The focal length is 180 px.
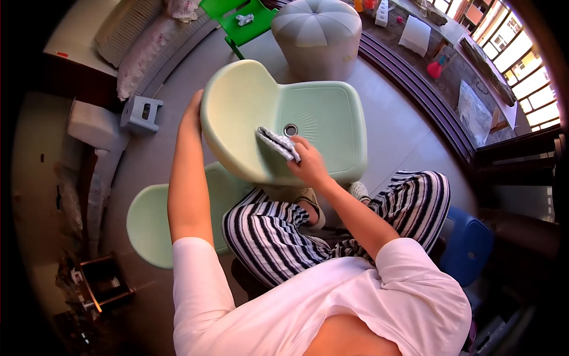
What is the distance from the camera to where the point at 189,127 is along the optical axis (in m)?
0.304

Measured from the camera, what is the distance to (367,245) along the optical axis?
0.352 meters

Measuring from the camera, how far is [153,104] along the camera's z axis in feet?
3.182

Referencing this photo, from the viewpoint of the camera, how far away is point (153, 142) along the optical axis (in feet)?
3.675

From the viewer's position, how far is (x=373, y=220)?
35.0cm

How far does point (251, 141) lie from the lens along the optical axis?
0.421 meters

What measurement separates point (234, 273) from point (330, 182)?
359 millimetres

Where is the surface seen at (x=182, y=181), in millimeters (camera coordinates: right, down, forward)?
(-181, 2, 272)

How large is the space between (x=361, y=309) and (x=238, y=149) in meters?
0.368

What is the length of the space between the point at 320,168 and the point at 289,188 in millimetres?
422

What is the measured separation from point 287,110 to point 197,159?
35.3 cm

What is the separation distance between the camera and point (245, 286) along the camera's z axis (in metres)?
0.461

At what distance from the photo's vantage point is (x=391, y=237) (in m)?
0.319

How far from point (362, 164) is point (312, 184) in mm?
194

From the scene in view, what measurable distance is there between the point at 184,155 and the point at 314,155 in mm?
276

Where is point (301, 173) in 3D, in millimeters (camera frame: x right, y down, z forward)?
(28, -18, 416)

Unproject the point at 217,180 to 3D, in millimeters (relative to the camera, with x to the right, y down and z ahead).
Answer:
(-253, -3, 607)

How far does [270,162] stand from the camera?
1.723ft
